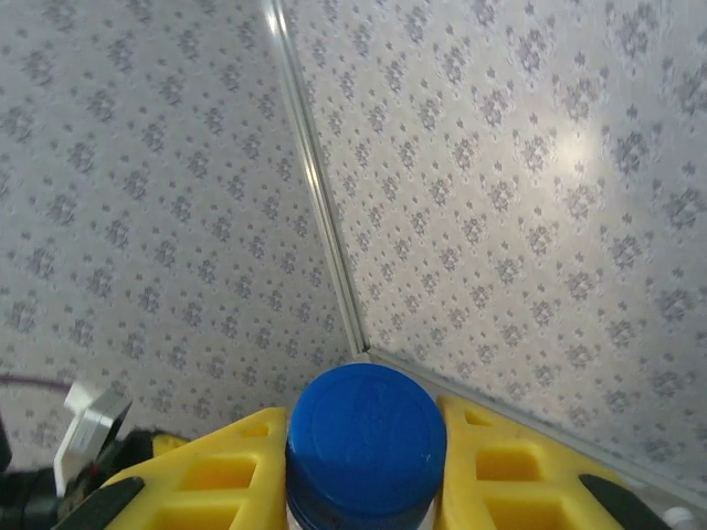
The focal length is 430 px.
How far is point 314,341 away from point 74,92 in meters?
0.686

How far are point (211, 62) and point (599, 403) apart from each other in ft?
2.892

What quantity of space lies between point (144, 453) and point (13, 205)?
1.475 ft

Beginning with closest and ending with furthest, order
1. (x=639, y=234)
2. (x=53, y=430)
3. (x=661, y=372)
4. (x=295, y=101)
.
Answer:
(x=639, y=234)
(x=661, y=372)
(x=53, y=430)
(x=295, y=101)

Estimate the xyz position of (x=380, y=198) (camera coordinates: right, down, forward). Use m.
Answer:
(0.051, -0.134, 0.858)

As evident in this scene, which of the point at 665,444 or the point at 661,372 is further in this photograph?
the point at 665,444

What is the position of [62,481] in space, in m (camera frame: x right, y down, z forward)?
(-0.231, 0.171, 0.337)

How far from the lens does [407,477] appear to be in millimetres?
73

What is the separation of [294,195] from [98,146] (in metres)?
0.380

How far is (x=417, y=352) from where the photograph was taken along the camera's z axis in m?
0.995

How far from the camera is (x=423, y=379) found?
3.147 ft

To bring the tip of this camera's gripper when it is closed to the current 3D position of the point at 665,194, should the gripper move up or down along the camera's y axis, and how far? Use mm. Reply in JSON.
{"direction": "up", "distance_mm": 118}

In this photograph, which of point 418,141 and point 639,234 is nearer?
point 639,234

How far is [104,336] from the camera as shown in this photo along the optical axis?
0.732 m

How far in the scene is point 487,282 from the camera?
75.0 centimetres

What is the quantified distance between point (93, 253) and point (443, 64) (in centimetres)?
62.6

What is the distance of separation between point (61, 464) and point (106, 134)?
0.534m

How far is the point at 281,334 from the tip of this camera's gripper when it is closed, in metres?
0.911

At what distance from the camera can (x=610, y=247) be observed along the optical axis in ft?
1.867

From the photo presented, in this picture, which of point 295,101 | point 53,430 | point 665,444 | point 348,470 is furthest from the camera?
point 295,101

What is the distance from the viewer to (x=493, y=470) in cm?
6.4

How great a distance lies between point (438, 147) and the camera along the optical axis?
703 millimetres

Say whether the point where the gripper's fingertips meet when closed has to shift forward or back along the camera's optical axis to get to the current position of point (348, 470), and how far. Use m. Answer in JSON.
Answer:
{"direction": "back", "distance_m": 0.022}

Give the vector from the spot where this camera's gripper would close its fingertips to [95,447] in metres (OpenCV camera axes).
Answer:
(-0.210, 0.111, 0.250)

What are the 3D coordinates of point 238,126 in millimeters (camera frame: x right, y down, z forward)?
(-224, -267, 826)

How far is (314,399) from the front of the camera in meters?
0.081

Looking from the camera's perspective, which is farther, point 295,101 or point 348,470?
point 295,101
